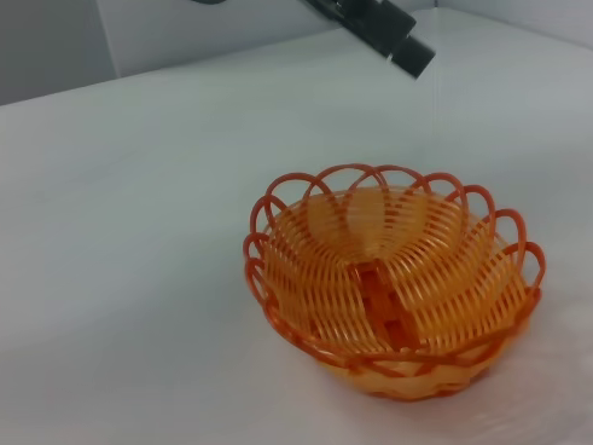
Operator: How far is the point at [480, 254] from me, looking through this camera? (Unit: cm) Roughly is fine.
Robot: 35 cm
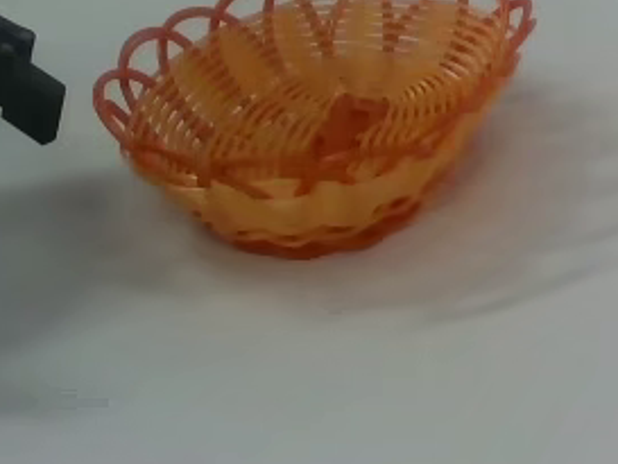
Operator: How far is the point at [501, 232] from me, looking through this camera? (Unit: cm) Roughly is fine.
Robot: 42 cm
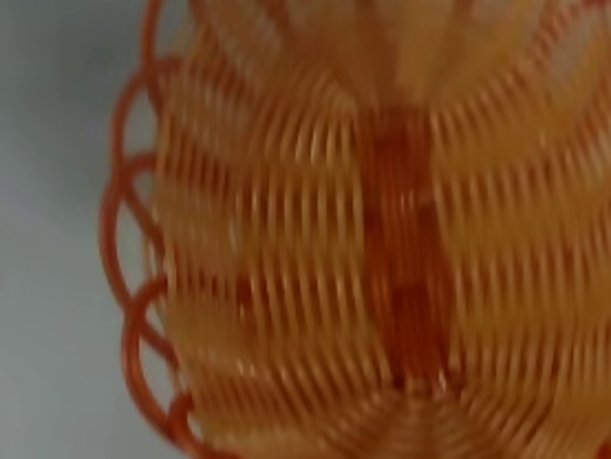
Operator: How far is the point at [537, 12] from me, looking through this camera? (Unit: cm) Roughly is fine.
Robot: 32 cm
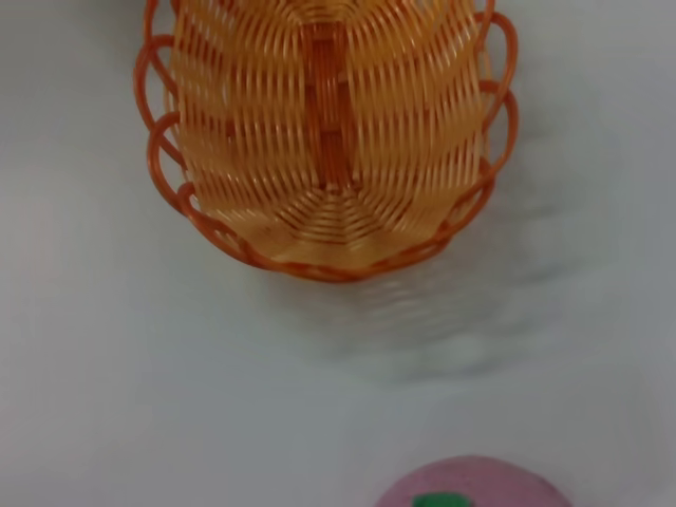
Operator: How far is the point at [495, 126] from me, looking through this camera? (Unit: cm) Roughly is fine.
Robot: 26 cm
